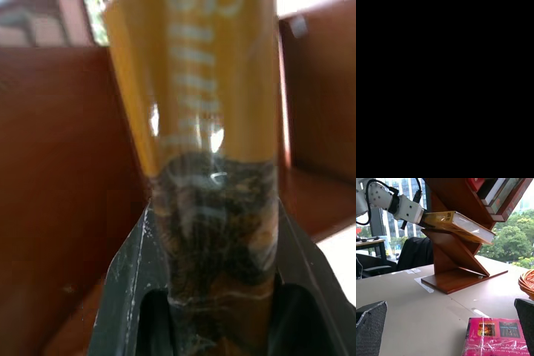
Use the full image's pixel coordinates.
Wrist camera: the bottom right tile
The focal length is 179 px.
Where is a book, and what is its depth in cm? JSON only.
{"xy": [459, 223], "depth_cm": 43.0}
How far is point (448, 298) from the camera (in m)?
0.515
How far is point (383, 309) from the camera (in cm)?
9.8
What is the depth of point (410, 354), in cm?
31.0
